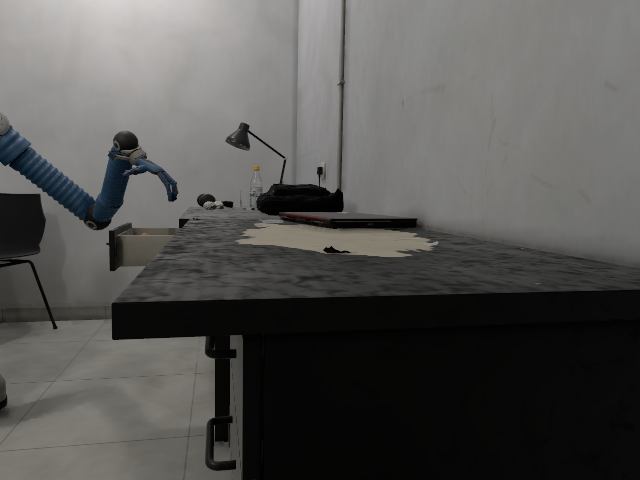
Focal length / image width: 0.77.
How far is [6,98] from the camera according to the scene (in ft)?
9.718

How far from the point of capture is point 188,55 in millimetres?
3149

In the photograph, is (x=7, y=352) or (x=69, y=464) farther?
(x=7, y=352)

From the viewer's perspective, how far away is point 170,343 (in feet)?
8.920

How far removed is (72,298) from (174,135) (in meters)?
1.224

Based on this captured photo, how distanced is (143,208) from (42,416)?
63.38 inches

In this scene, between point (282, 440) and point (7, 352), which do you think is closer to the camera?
point (282, 440)

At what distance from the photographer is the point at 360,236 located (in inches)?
40.39

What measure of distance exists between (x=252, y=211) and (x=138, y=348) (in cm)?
104.0

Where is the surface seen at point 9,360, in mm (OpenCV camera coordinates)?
(-1508, 585, 2402)

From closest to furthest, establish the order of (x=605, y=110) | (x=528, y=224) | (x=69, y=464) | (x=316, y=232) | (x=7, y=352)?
(x=605, y=110), (x=528, y=224), (x=316, y=232), (x=69, y=464), (x=7, y=352)

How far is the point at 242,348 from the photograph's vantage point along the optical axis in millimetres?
428

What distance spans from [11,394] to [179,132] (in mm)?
1799

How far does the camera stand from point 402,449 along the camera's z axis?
1.508 feet

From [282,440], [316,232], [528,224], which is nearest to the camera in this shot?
[282,440]

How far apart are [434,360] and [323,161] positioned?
2.117 metres

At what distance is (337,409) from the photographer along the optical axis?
1.452 ft

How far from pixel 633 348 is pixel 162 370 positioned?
2.150 m

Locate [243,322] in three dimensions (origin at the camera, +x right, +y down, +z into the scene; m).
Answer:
(-0.063, 0.068, 0.405)

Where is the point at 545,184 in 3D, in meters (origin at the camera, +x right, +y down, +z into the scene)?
(0.374, -0.092, 0.820)

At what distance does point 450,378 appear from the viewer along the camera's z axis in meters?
0.463

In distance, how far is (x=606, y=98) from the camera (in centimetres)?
69.2
